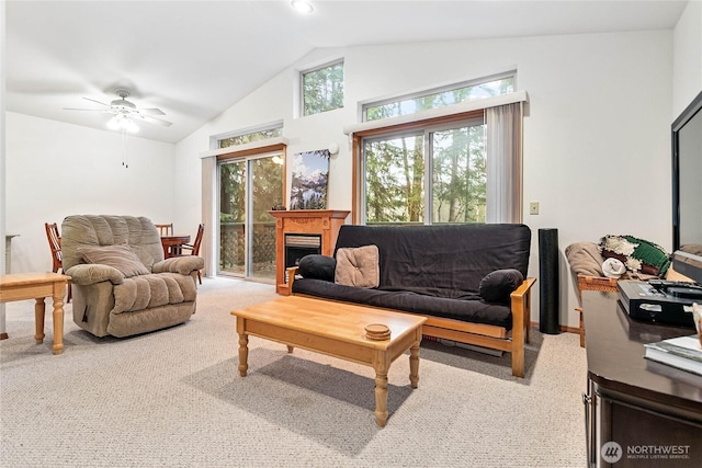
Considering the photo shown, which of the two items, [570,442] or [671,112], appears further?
[671,112]

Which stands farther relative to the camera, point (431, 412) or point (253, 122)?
point (253, 122)

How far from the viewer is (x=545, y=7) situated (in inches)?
101

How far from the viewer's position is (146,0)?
10.5ft

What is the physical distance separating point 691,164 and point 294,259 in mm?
3828

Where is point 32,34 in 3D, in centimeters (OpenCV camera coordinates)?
(-322, -202, 336)

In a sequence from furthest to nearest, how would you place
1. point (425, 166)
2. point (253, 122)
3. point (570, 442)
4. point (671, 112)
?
point (253, 122)
point (425, 166)
point (671, 112)
point (570, 442)

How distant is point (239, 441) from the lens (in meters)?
1.40

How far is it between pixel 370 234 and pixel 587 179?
1.94m

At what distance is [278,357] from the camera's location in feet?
7.51

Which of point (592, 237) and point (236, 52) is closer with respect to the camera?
point (592, 237)

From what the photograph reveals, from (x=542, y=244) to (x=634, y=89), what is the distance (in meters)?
1.41

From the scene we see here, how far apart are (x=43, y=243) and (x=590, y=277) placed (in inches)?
263

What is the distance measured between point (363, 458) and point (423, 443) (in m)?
0.27

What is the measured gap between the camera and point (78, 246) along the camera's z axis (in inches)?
109

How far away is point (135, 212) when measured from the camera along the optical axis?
5.81 meters

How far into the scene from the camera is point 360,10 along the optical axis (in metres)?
3.21

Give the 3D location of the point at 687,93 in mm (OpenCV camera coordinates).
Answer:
(2239, -935, 2217)

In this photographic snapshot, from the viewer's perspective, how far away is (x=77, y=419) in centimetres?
154

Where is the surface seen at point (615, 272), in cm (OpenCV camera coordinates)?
(187, 27, 235)

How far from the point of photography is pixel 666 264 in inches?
91.7

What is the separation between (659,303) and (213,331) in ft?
9.41

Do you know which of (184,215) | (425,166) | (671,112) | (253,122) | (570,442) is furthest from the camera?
(184,215)
